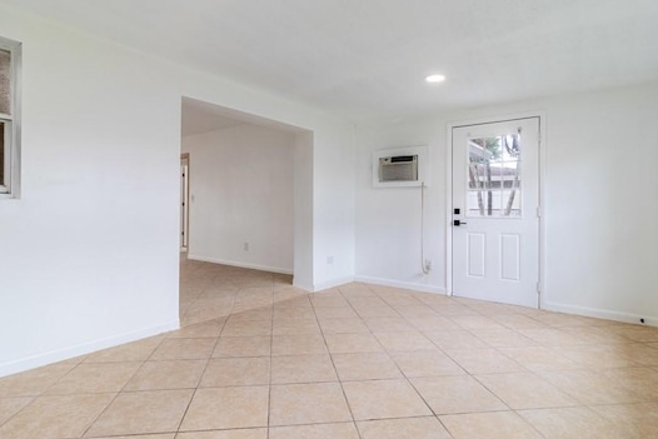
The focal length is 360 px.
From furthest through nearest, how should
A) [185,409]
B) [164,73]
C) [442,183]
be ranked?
[442,183], [164,73], [185,409]

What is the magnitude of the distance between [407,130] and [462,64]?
177 centimetres

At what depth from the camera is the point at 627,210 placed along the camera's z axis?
3399 millimetres

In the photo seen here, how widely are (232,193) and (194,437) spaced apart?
4956mm

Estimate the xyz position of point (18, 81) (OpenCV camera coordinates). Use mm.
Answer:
(-1925, -853, 2154)

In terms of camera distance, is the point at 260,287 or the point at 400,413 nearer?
the point at 400,413

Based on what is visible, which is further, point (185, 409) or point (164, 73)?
point (164, 73)

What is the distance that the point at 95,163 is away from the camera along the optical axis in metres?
2.48

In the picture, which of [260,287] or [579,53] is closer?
[579,53]

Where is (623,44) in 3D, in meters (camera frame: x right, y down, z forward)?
(2.06, -1.23, 2.58)

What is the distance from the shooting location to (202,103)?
317 cm

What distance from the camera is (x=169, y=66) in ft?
9.41

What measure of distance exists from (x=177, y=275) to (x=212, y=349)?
73 cm

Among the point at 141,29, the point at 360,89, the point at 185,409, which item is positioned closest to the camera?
the point at 185,409

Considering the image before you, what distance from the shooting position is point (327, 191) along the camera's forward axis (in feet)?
15.4

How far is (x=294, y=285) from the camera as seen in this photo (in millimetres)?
4761

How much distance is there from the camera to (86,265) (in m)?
2.44

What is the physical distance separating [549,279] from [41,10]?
4726 millimetres

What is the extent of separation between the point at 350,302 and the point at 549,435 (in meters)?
2.45

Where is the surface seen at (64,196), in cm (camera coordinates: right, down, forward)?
(-176, -15, 233)

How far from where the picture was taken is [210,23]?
7.44 feet

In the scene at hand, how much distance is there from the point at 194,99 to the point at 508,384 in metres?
3.13

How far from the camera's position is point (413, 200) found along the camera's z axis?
4635 millimetres
